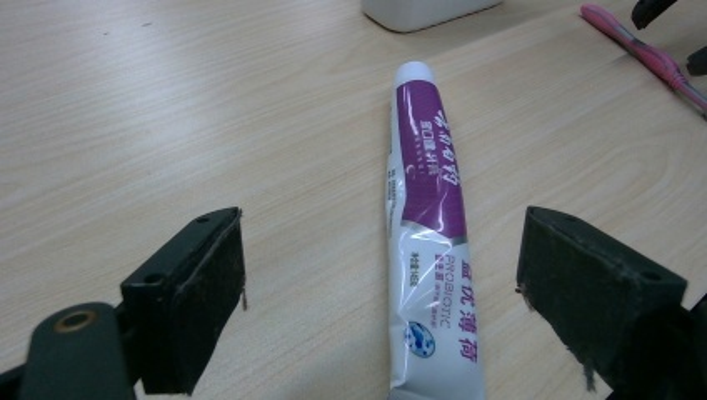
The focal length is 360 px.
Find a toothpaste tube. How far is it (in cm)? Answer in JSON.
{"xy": [436, 360], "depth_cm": 12.2}
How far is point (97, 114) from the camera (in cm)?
23.3
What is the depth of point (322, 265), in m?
0.169
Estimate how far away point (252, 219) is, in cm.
18.4
